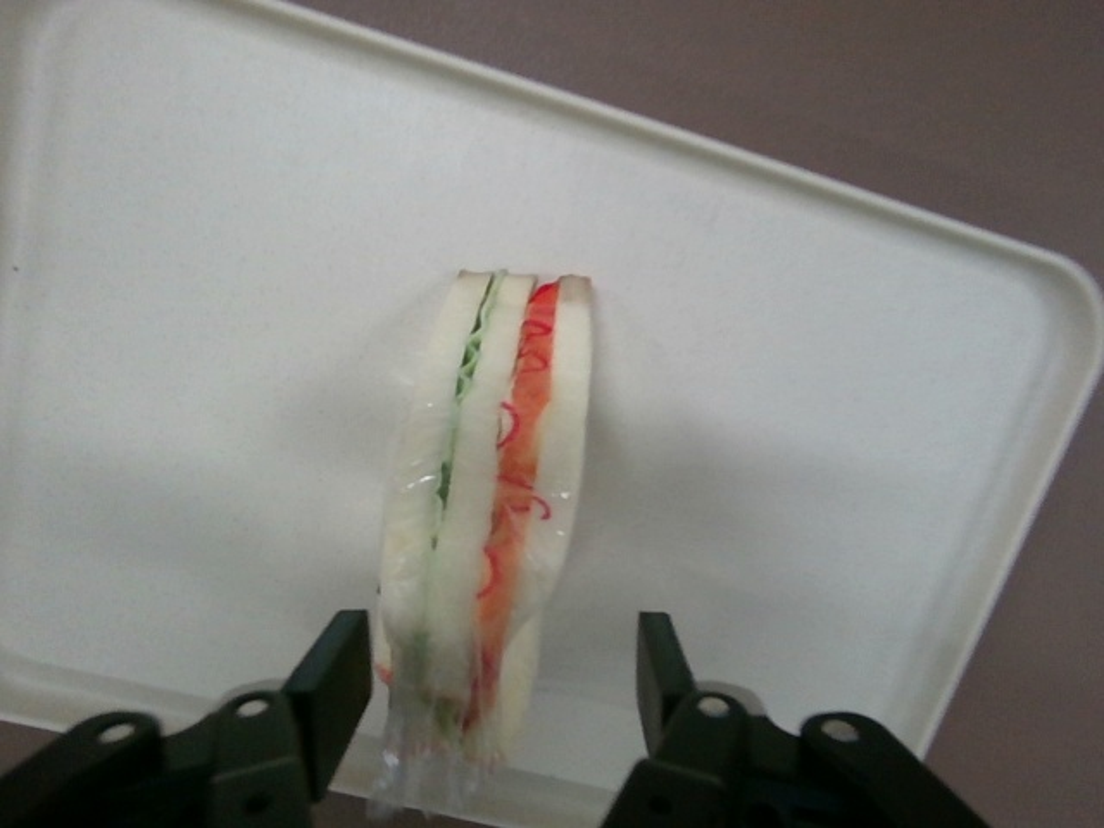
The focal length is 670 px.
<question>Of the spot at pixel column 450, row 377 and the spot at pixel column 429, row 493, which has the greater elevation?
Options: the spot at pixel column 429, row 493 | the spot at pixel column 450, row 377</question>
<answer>the spot at pixel column 429, row 493</answer>
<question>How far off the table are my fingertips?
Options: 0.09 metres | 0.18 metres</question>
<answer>0.09 metres</answer>
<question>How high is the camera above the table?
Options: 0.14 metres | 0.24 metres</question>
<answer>0.24 metres</answer>
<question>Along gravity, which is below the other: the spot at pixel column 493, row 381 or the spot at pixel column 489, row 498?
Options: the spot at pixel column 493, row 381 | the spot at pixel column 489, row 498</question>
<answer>the spot at pixel column 493, row 381</answer>
